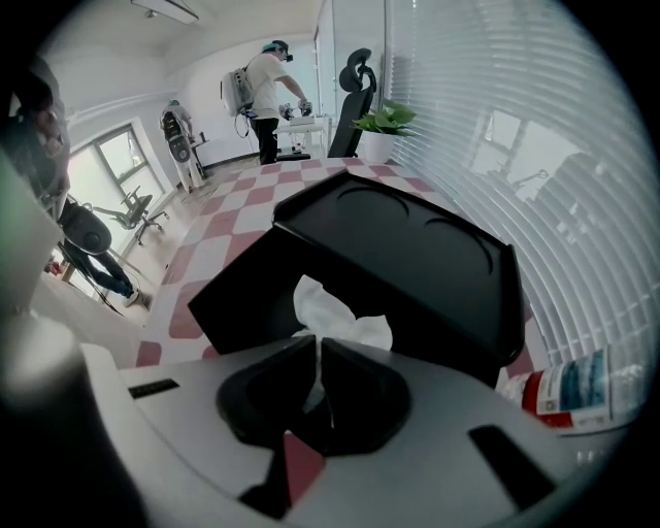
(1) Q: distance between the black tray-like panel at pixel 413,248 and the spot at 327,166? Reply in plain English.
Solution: The segment joining the black tray-like panel at pixel 413,248 and the spot at 327,166 has a length of 43.4 cm.
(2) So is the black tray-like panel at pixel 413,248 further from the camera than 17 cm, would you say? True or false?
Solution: false
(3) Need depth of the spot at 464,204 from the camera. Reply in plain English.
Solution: The distance from the camera to the spot at 464,204 is 30.8 cm.
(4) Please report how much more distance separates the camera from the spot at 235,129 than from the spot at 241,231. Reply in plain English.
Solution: The spot at 235,129 is farther from the camera than the spot at 241,231 by 216.5 cm.
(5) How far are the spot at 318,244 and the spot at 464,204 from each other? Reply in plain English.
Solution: The straight-line distance between the spot at 318,244 and the spot at 464,204 is 43.0 cm.
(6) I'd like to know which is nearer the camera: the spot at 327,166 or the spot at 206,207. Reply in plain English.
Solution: Checking the spot at 327,166 against the spot at 206,207, the one with less depth is the spot at 206,207.
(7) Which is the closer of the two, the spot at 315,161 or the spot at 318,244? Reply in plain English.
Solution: Of the two, the spot at 315,161 and the spot at 318,244, the one nearest the camera is the spot at 318,244.
